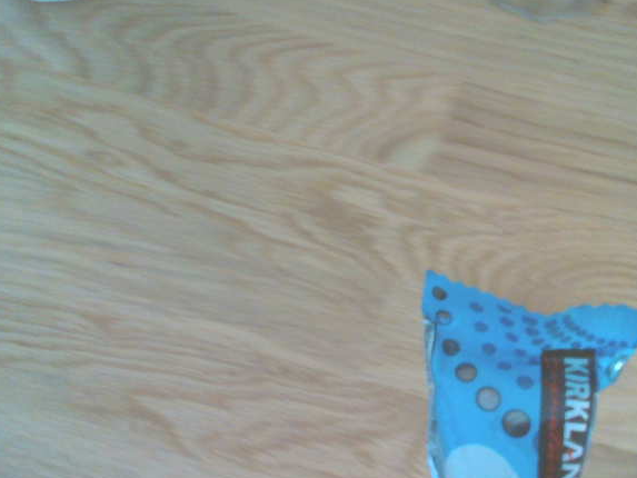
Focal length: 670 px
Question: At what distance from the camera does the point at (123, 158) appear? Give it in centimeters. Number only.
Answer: 31.7

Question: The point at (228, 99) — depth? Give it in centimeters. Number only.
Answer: 32.5

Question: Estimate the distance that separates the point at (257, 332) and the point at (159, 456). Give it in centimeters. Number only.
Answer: 6.8

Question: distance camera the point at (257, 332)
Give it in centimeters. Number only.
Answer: 30.9

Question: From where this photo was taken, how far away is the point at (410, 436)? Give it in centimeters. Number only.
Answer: 30.5

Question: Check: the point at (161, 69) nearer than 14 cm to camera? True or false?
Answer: False.

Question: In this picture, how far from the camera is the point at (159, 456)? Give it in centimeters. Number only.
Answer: 29.9

